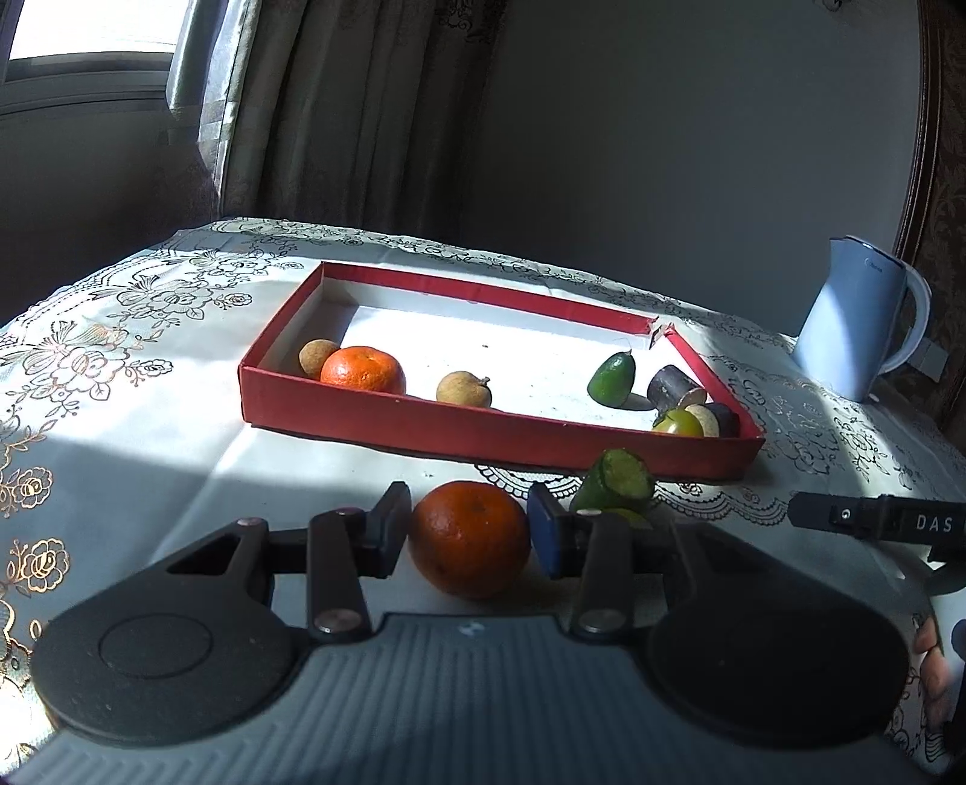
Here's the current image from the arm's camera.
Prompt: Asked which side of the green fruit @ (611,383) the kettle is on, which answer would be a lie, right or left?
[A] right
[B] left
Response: B

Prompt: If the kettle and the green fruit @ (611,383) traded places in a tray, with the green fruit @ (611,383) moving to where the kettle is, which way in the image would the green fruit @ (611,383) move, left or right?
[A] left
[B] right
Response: B

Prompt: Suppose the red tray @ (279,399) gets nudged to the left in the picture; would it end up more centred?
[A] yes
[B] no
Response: B

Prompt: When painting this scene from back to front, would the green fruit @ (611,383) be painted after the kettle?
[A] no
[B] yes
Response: B

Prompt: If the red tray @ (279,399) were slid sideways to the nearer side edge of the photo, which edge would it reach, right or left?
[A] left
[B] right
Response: A

